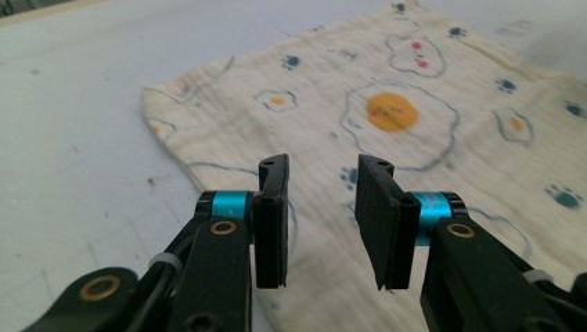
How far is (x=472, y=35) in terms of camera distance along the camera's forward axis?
0.281m

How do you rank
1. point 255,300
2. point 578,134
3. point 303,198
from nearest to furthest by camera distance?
1. point 255,300
2. point 303,198
3. point 578,134

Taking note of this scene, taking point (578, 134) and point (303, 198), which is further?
point (578, 134)

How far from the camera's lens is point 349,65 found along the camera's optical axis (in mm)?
242

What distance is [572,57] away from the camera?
0.261 meters

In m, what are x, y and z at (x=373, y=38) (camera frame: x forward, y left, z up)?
(0.270, -0.072, 0.115)

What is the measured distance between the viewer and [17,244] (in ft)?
0.466

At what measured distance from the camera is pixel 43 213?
15.2 cm

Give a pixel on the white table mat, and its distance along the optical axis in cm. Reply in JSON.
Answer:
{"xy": [83, 104], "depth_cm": 20.4}

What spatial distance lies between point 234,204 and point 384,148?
0.425 feet

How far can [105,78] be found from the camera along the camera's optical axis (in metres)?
0.223

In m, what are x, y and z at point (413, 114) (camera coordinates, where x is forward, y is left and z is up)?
(0.208, -0.083, 0.036)

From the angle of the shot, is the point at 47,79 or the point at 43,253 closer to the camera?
the point at 43,253

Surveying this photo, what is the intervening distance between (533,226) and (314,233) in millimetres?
116

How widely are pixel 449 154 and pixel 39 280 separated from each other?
0.224 metres

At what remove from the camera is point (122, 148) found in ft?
0.592

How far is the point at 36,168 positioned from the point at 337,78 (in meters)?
0.202

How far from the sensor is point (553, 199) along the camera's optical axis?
0.168 m
